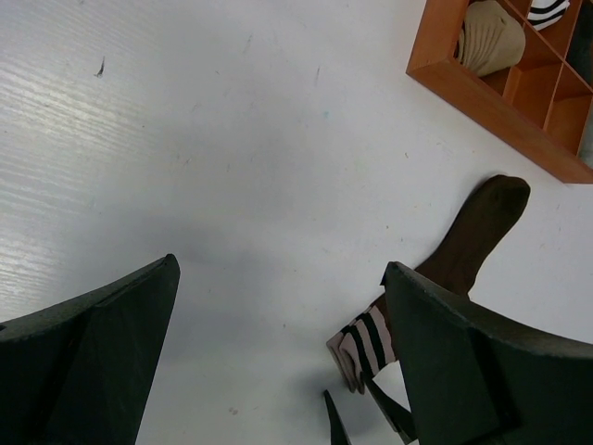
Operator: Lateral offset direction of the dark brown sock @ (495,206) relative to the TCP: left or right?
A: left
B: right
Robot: B
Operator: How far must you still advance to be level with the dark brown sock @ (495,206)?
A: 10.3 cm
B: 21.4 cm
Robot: B
